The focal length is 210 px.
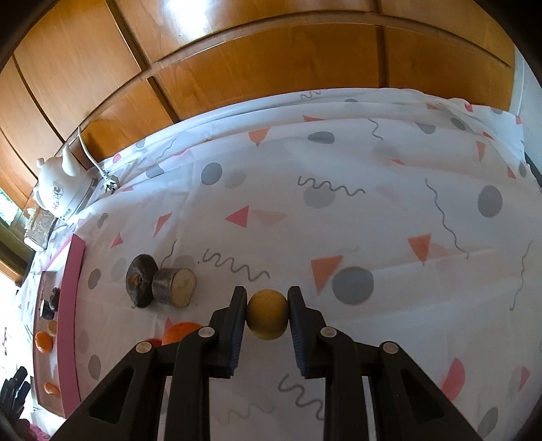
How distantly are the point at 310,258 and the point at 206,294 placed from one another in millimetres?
89

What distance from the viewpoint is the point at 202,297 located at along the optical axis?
0.536 feet

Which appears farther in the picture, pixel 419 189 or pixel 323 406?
pixel 419 189

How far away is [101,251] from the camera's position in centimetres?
23.4

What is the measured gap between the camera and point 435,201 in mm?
140

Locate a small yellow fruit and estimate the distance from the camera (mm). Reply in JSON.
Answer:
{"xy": [266, 318], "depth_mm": 97}

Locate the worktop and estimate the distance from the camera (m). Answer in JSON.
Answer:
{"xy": [339, 220], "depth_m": 0.169}

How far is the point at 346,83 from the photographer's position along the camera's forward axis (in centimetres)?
25.3

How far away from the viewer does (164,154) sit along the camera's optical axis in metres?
0.313

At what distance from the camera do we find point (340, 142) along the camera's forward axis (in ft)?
0.664

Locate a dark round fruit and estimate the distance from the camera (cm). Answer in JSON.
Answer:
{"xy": [139, 281], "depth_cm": 15.9}

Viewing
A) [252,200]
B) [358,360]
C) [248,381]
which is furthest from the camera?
[252,200]

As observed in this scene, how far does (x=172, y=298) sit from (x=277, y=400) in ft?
0.350

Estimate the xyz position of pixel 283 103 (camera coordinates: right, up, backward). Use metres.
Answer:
(0.027, 0.207, -0.279)

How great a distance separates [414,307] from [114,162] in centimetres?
57.3

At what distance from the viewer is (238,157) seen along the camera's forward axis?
236mm

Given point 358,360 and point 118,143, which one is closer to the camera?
point 358,360

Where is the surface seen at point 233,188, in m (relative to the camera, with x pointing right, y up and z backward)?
(-0.035, 0.052, -0.223)

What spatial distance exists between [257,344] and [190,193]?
0.613 ft

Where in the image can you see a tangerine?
(180, 333)

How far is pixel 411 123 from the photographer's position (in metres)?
0.171
